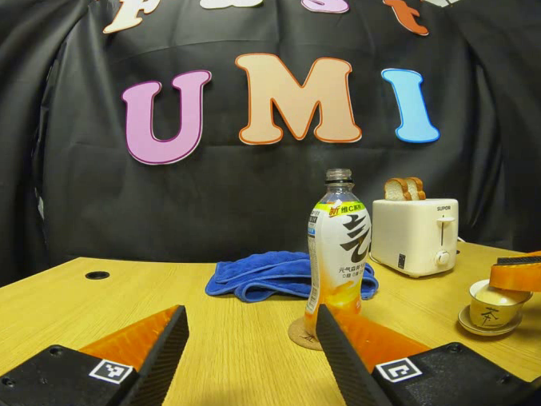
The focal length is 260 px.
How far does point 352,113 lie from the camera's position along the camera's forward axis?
0.703 meters

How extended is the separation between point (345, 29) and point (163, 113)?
75.5cm

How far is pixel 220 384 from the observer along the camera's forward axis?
0.565 feet

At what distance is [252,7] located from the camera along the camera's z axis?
67.7 cm

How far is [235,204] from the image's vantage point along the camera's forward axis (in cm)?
67.7

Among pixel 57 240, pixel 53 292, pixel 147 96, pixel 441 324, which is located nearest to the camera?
pixel 441 324

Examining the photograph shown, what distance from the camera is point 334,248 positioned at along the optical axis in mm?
224

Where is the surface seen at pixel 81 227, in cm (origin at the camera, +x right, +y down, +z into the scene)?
(-51.8, 8.0, 56.1)

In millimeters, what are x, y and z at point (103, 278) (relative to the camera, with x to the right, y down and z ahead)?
(-341, 181, 425)

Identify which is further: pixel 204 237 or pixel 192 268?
pixel 204 237

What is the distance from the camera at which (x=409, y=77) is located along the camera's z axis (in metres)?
0.714

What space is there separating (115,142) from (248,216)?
0.459 metres

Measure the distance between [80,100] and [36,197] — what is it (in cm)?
34.7

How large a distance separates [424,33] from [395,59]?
0.943 ft

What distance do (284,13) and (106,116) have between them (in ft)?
2.459

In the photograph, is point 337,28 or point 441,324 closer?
point 441,324

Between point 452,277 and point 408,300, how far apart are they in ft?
0.488

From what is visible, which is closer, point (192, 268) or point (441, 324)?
point (441, 324)

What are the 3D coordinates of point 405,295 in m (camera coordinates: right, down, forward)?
(0.223, 0.171, 0.352)

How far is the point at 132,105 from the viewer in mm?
633

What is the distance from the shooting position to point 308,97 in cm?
67.4

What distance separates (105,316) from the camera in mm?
275

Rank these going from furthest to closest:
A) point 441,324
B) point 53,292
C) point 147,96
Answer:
point 147,96
point 53,292
point 441,324
